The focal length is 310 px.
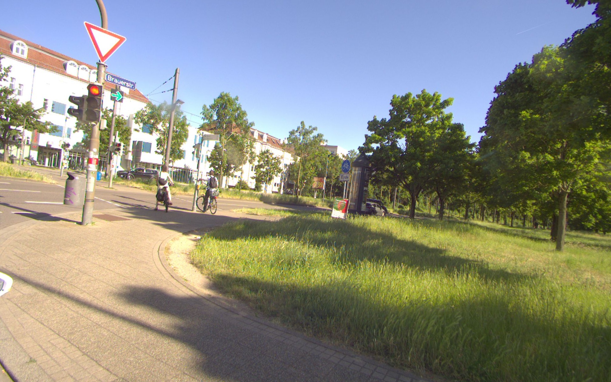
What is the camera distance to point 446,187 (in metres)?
34.9

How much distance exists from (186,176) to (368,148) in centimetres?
4743

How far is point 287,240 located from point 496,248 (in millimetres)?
10151

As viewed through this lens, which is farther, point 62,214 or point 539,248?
point 539,248

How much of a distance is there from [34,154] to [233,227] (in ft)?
173

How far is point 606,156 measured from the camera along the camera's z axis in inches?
499

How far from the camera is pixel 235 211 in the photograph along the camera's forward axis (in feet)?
55.5

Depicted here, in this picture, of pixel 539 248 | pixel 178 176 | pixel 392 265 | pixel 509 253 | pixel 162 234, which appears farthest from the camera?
pixel 178 176

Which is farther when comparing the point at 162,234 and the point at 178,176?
the point at 178,176

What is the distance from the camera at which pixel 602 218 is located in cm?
2010

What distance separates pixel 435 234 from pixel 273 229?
301 inches

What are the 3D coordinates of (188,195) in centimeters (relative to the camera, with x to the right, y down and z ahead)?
(-860, -26, 2274)

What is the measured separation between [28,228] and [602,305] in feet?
35.7

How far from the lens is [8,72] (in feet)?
121

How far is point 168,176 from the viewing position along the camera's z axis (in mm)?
12574

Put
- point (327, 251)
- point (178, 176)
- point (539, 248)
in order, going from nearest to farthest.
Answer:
point (327, 251) → point (539, 248) → point (178, 176)

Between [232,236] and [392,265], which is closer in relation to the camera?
[392,265]

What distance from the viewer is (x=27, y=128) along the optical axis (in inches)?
1546

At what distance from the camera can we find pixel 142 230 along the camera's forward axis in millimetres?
7690

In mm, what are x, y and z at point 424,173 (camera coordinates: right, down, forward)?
(8679, -1881, 23238)

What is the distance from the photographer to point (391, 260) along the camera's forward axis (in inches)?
246

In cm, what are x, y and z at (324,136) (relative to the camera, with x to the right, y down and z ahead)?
(189, -672, 3450)

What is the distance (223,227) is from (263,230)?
5.02 ft
